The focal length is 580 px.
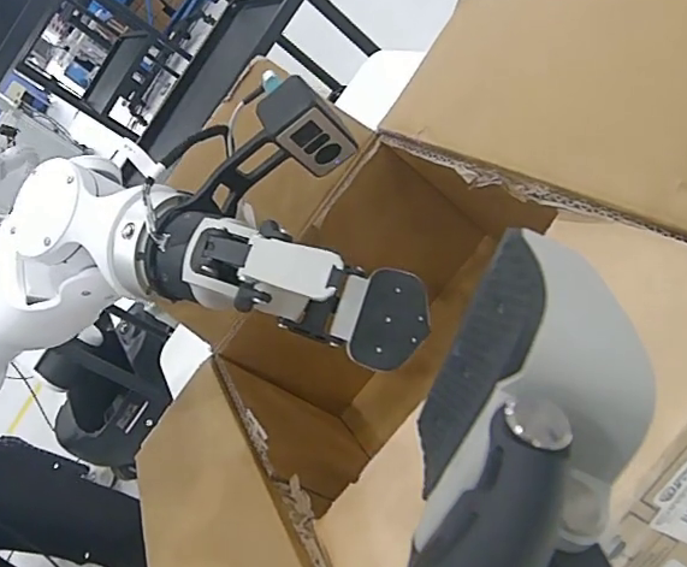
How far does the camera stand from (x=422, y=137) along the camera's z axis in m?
0.42

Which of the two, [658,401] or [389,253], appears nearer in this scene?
[658,401]

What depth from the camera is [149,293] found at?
0.37 metres

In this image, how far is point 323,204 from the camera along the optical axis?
0.49m

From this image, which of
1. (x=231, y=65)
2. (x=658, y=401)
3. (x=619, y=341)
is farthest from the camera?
(x=231, y=65)

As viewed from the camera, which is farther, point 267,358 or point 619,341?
point 267,358

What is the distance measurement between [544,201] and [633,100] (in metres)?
0.07

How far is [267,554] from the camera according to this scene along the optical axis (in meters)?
0.36

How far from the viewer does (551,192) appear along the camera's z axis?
1.099 ft

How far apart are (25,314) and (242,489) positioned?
0.20 meters

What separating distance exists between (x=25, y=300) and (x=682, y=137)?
41.2cm

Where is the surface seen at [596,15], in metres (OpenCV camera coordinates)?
(0.145, -0.153, 0.341)

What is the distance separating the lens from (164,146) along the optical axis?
1.07 metres

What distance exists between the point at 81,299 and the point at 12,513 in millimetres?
837

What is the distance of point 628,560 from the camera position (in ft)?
0.90

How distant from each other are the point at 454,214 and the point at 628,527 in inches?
12.43

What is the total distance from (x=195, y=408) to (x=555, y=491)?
0.44 m

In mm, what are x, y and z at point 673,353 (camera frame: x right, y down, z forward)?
(127, 26, 257)

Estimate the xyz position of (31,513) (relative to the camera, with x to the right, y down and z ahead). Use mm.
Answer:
(-563, 425, 1040)

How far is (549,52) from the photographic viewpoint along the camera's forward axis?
35.9cm

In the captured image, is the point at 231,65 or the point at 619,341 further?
the point at 231,65

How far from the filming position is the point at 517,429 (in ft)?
0.27

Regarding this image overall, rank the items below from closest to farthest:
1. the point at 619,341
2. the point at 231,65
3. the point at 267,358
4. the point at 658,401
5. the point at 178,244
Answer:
the point at 619,341, the point at 658,401, the point at 178,244, the point at 267,358, the point at 231,65
